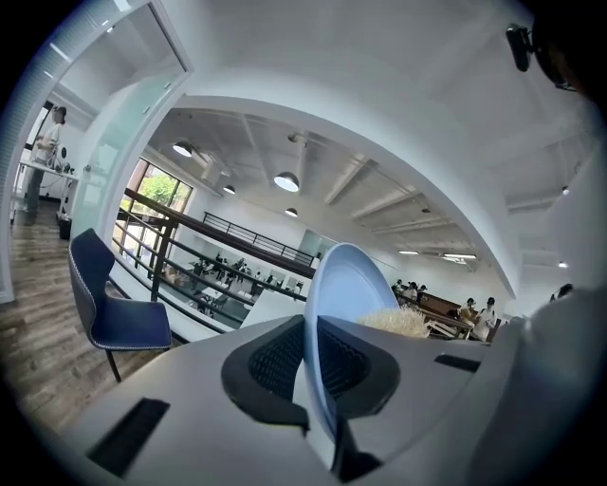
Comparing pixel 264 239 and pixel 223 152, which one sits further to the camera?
pixel 264 239

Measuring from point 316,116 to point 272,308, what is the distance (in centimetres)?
150.2

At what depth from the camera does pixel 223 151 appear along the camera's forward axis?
4.520m

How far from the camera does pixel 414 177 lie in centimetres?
116.1

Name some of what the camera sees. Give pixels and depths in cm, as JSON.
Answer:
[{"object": "plate", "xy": [346, 285], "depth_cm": 17.2}]

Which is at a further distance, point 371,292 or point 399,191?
point 399,191

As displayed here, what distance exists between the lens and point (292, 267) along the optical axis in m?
1.029

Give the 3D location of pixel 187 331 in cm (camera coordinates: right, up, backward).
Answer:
(-99.1, -74.2, -91.8)

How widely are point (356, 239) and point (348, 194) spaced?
2564mm

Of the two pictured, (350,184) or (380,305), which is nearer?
(380,305)

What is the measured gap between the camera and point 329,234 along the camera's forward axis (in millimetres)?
6869

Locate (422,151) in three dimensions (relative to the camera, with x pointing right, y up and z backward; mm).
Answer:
(1243, 979, -1071)

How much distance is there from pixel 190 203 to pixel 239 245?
667.7 cm

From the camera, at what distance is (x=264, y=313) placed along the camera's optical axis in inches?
24.40

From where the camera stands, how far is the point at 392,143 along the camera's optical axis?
3.417ft

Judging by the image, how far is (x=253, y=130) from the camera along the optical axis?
125.52 inches

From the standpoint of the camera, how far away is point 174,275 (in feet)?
17.375

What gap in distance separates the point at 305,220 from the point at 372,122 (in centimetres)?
579.7
